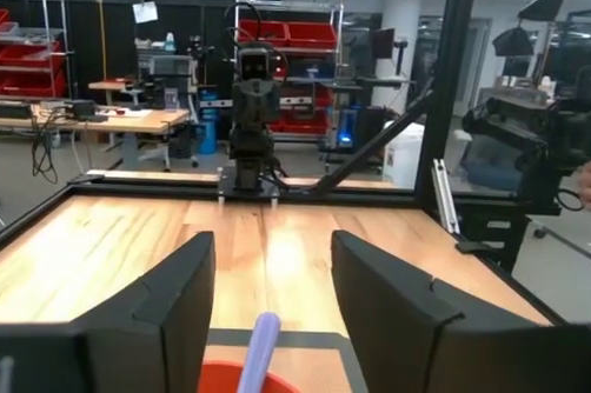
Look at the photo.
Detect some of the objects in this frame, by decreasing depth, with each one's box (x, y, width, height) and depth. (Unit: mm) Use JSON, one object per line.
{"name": "red storage bin", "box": [4, 72, 63, 26], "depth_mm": 4686}
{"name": "white paper sheet", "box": [132, 1, 26, 23], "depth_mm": 4481}
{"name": "red storage bin", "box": [287, 22, 50, 27], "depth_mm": 4384}
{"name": "black computer monitor", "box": [371, 28, 25, 32], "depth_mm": 3884}
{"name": "purple marker", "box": [237, 312, 44, 81], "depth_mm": 269}

